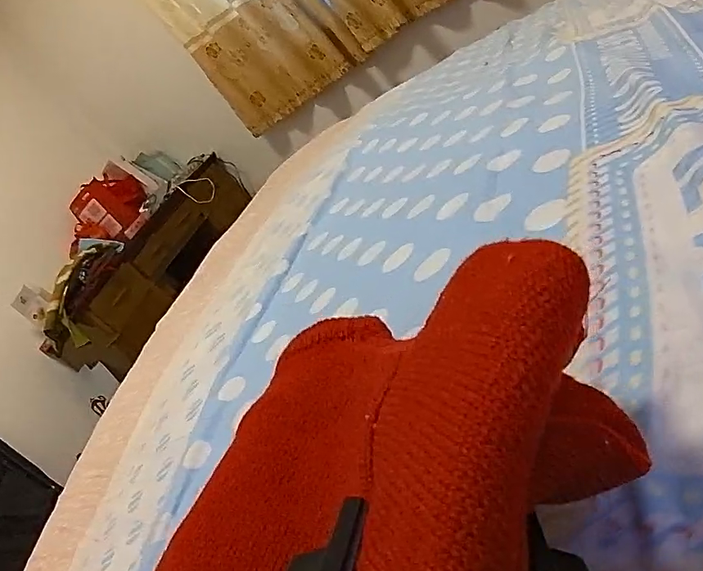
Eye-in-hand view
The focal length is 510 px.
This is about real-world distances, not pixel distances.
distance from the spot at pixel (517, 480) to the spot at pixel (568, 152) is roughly 30.2 centimeters
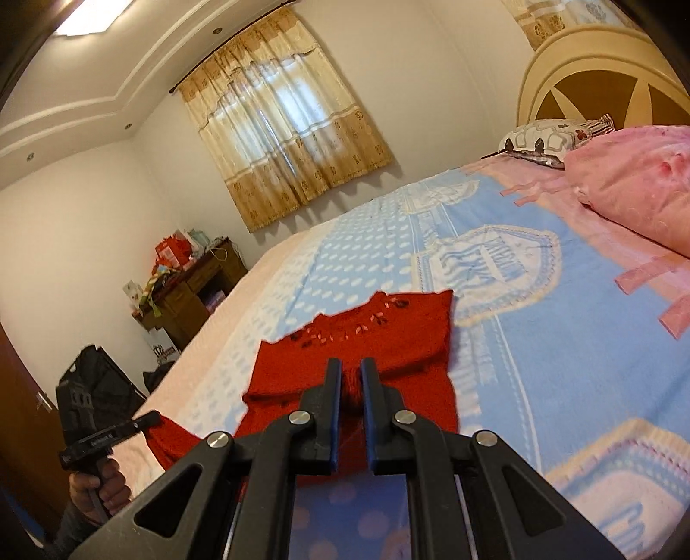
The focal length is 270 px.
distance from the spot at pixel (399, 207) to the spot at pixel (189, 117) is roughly 248.6 centimeters
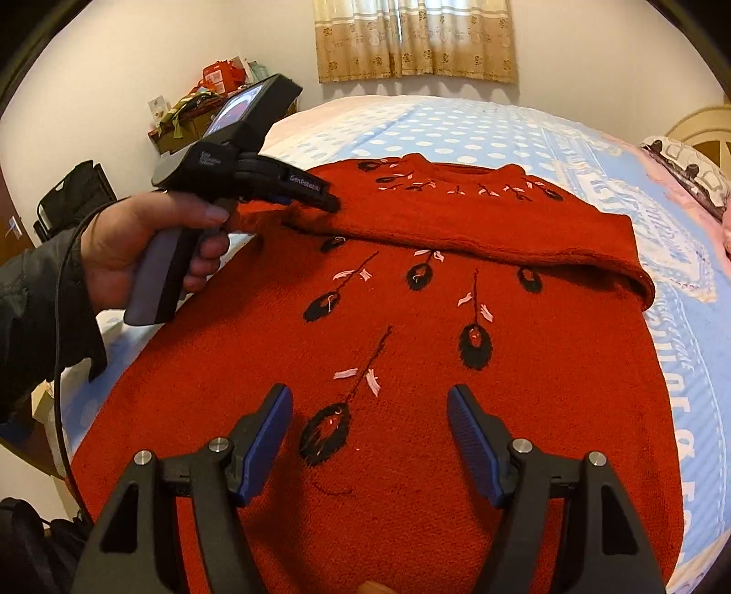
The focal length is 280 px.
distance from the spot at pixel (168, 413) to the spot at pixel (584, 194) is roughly 50.6 centimeters
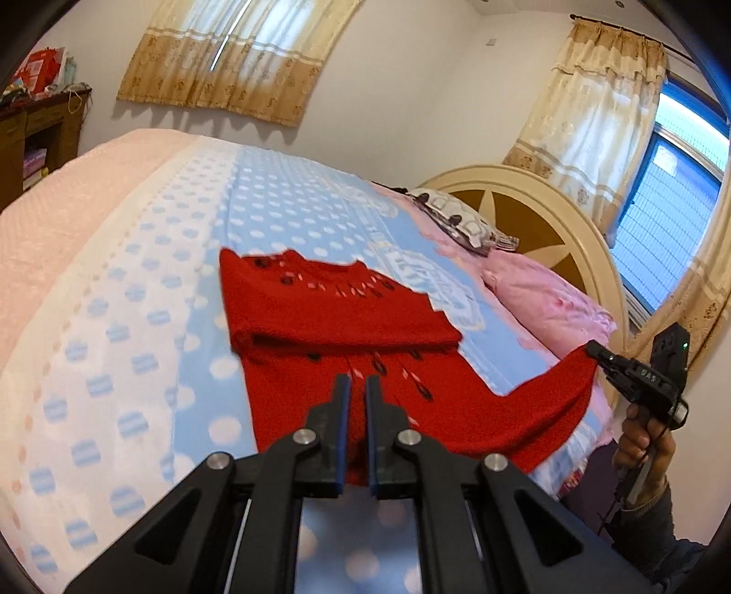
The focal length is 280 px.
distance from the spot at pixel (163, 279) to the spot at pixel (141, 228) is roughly 15.3 centimeters
